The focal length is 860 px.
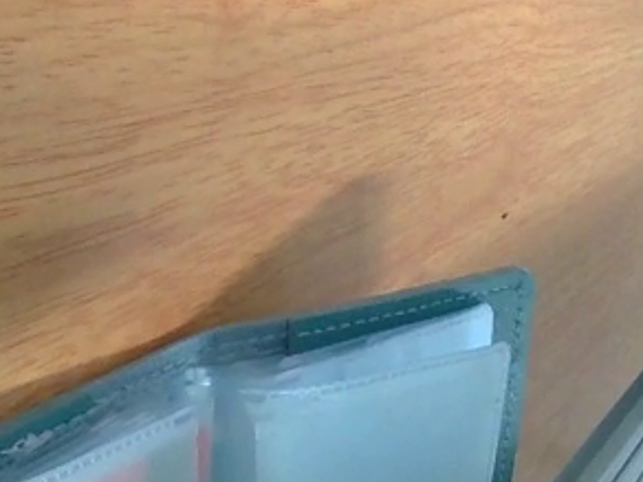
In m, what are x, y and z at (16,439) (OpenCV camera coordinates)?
(-0.041, 0.027, 0.111)

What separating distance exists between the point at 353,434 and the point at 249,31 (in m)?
0.07

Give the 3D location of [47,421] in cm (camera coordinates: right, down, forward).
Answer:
(-3.8, 2.5, 11.5)

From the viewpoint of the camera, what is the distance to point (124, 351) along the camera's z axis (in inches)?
5.16

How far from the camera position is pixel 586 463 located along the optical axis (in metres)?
0.42

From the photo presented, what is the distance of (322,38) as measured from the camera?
0.16m

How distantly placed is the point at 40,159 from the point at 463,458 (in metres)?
0.10

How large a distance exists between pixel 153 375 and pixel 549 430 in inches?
9.68

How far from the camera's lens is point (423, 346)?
158mm

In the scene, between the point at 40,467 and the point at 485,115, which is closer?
the point at 40,467

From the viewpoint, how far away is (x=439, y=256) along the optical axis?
22.6 cm

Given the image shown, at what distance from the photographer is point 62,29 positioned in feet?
0.36

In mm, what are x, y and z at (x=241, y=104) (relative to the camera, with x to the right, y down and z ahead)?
(-14, -23, 146)

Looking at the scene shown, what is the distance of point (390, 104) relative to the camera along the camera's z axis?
190 millimetres

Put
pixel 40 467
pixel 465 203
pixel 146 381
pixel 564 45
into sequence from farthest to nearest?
pixel 564 45, pixel 465 203, pixel 146 381, pixel 40 467

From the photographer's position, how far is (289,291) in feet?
0.56

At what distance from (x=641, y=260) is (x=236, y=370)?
0.32 metres

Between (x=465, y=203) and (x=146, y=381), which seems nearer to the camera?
(x=146, y=381)

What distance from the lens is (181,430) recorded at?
0.13 meters

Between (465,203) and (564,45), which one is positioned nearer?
(465,203)

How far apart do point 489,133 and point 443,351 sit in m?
0.09

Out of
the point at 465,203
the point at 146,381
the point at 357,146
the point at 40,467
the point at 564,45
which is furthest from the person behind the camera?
the point at 564,45

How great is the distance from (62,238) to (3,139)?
17 mm
